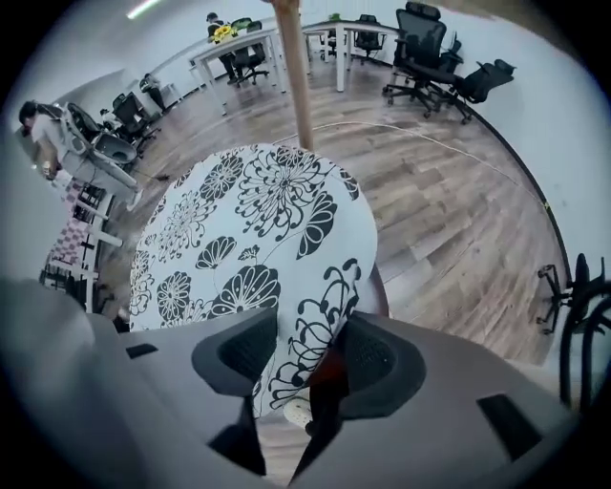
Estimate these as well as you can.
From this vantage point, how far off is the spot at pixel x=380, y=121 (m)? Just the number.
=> 0.855
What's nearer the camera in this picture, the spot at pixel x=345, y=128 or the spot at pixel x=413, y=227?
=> spot at pixel x=413, y=227
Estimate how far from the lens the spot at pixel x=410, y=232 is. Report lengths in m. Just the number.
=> 0.586
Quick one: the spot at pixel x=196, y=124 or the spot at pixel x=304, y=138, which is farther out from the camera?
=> spot at pixel x=196, y=124
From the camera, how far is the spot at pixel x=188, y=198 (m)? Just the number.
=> 0.215
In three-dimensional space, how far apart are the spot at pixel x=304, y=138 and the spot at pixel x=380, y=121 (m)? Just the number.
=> 1.109
